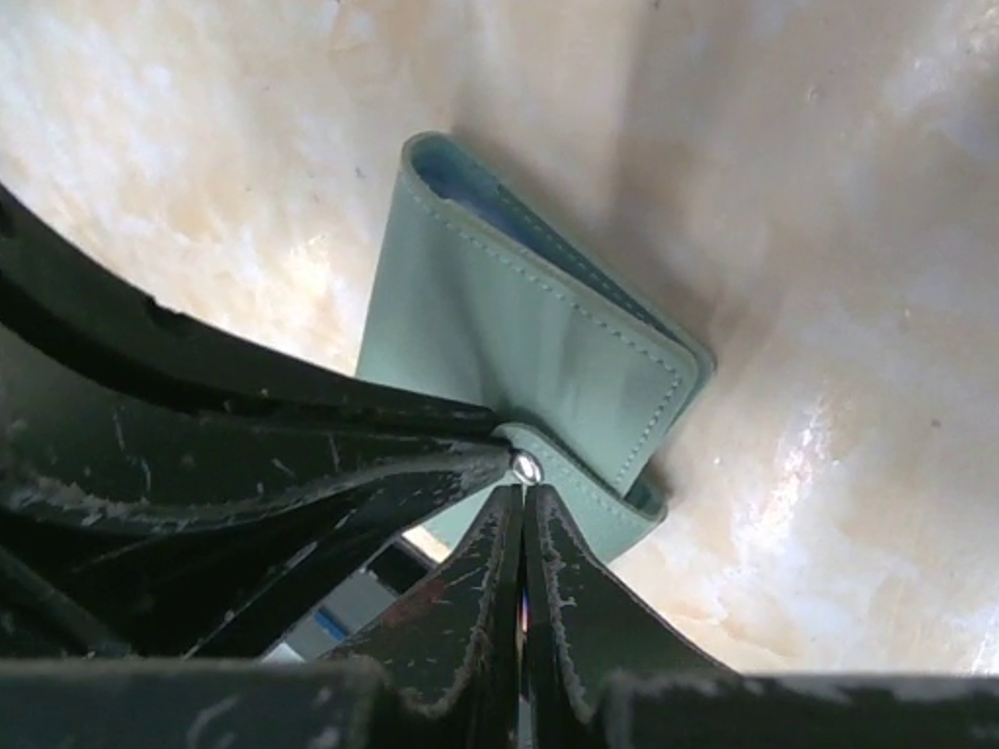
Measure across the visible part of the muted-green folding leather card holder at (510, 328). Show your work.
Physical size ≈ 7.1 cm
Opposite edges: (384, 242), (658, 447)
Size in the image = √((658 - 384)² + (447 - 242)²) = 342 px
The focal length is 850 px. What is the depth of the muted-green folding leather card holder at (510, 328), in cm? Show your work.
Distance = focal length × physical size / size in the image = 850 × 7.1 / 342 = 17.6 cm
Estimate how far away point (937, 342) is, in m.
0.131
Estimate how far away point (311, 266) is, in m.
0.236
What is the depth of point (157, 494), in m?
0.104
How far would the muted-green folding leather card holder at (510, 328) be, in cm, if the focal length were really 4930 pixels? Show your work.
Distance = focal length × physical size / size in the image = 4930 × 7.1 / 342 = 102.3 cm
